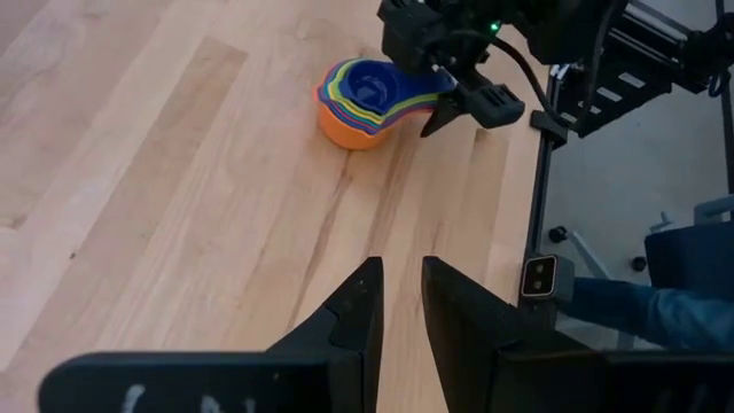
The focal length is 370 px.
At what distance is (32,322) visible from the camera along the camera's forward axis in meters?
0.29

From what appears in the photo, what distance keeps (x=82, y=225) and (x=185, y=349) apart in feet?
0.46

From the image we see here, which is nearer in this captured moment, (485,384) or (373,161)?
(485,384)

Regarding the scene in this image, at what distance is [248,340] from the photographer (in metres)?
0.33

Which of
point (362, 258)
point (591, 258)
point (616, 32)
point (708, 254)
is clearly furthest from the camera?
point (591, 258)

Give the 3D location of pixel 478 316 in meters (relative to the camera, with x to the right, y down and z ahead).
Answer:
(0.020, 0.019, 0.068)

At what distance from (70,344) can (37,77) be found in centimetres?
24.4

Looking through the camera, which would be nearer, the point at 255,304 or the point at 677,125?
the point at 255,304

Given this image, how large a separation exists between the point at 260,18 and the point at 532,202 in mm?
388

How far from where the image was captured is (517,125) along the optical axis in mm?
484

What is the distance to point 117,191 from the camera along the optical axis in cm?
33.1

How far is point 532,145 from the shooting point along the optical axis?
48.2 centimetres

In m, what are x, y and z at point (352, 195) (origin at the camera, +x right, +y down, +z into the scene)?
(-0.018, -0.015, 0.392)

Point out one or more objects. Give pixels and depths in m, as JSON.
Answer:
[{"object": "measuring cups", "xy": [361, 102], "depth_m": 0.347}]

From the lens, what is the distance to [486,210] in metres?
0.43

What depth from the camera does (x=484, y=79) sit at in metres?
0.33

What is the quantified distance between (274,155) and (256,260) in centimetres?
10.9

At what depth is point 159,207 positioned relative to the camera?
0.34 meters
